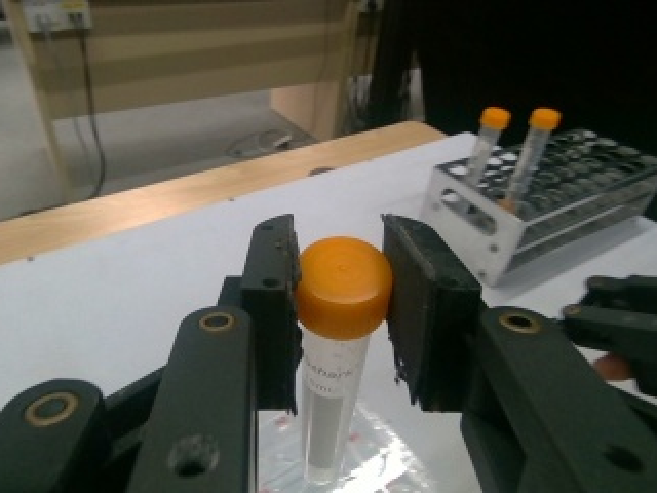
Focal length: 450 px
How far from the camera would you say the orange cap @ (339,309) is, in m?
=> It's about 0.090 m away.
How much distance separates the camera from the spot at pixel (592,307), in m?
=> Roughly 0.222 m.
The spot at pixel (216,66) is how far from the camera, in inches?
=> Close to 60.8 in.
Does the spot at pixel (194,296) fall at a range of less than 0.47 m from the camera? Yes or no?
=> yes
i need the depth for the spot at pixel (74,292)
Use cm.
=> Around 34.7 cm.
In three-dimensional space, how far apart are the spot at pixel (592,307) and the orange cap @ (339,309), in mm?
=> Looks like 181 mm.
